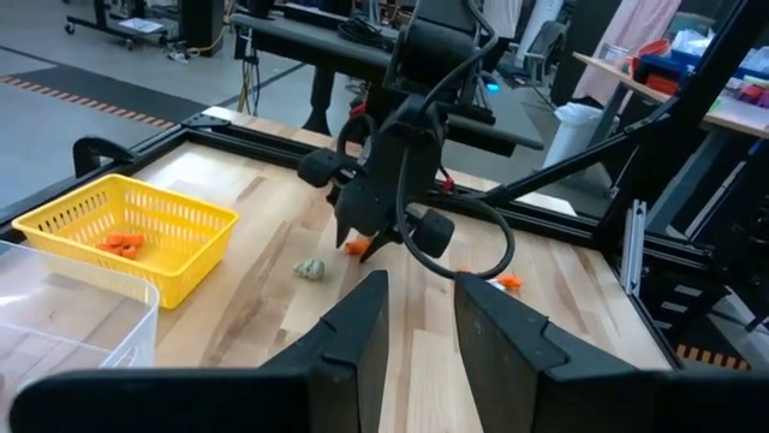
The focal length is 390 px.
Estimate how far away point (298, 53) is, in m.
0.932
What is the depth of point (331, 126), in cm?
288.4
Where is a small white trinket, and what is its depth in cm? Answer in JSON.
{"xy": [310, 270], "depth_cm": 44.5}
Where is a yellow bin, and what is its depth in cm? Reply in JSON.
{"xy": [185, 226], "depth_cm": 42.4}
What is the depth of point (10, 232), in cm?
36.8
